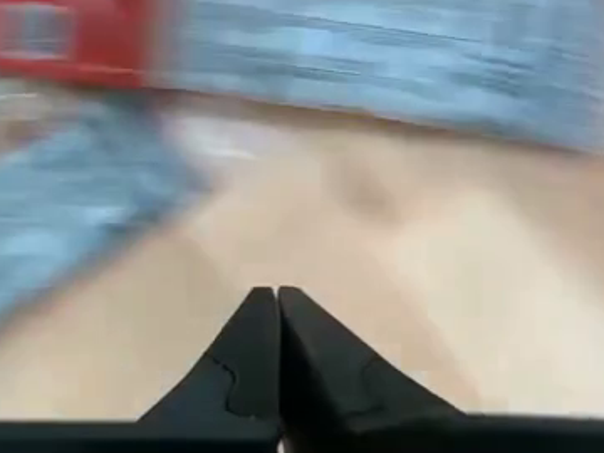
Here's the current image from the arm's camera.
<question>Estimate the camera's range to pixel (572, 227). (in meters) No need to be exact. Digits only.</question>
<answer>0.15</answer>
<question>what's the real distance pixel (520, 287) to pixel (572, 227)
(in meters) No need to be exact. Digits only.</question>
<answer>0.02</answer>
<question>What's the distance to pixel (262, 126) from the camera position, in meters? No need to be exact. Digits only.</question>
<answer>0.15</answer>
